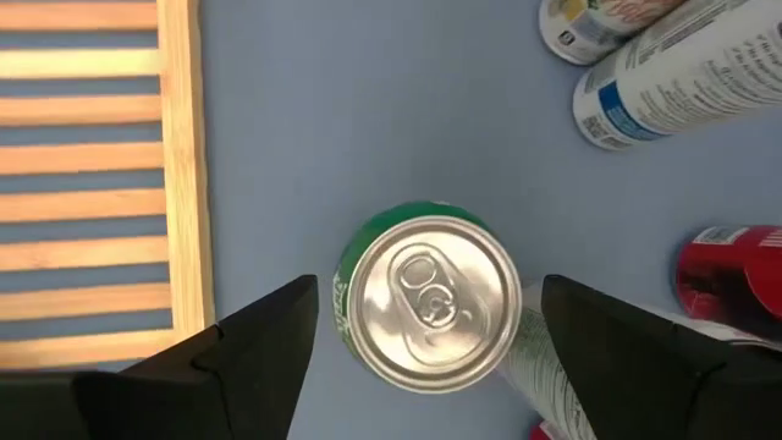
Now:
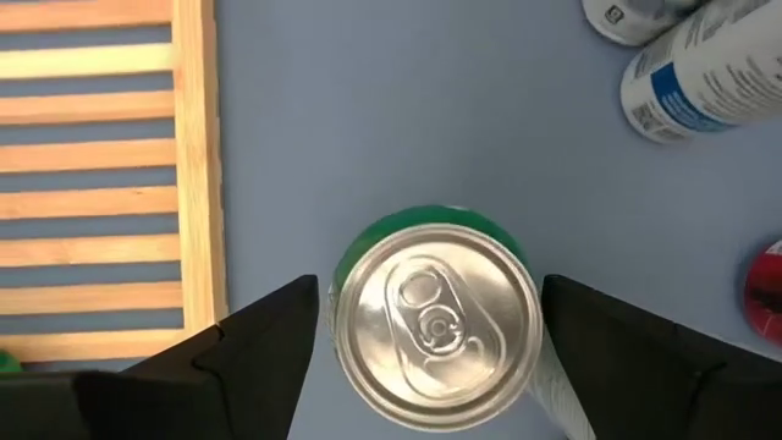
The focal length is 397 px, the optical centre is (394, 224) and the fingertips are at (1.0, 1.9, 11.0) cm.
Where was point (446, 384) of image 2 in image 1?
[442, 352]
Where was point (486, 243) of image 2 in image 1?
[473, 232]
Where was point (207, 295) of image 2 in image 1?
[196, 295]
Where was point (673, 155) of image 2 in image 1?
[618, 160]
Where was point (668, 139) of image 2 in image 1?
[613, 146]
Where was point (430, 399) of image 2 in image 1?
[428, 366]
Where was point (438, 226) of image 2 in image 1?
[432, 218]
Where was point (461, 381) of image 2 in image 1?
[454, 350]
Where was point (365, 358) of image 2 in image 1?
[372, 333]
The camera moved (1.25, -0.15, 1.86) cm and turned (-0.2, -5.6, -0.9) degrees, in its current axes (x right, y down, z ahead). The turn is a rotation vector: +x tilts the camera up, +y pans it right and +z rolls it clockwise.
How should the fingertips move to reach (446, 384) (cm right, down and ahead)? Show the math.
Match in image 1: (442, 352)
Lens distortion: small
Corrected for the turn = (442, 352) rotated by (0.2, 5.6, 0.9) degrees = (480, 354)
Parallax in x = 480 − 446 = 34 px
Pixels from centre = 480 − 394 = 86 px
Depth = (focal length × move right − pixels from centre × move ahead) / parallax = (397 × 1.25 − 86 × 1.86) / 34 = (496.25 − 159.96) / 34 = 336.29 / 34 = 9.9 cm
Right of the camera = (x − centre x) × depth / focal length = (446 − 394) × 9.9 / 397 = 1.3 cm
Down from the camera = (y − centre y) × depth / focal length = (384 − 224) × 9.9 / 397 = 4.0 cm
From the fingertips = (right, down, depth) − fingertips = (1.3, 4.0, 9.9) − (1.0, 1.9, 11.0) = (0.3, 2.1, -1.1) cm
Would closing now pinch that exact spot? maybe
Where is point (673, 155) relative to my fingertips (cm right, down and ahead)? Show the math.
Match in image 1: (618, 160)
Lens distortion: small
Corrected for the turn = (618, 160) rotated by (0.2, 5.6, 0.9) degrees = (674, 159)
Parallax in y = 159 − 155 = 4 px, too small to triangulate
Estimated depth ≈ 22.4 cm
Right of the camera ≈ 16.0 cm
Down from the camera ≈ -3.9 cm
From the fingertips = (right, down, depth) − fingertips = (16.0, -3.9, 22.4) − (1.0, 1.9, 11.0) = (15.0, -5.8, 11.4) cm
Would closing now pinch that exact spot? no
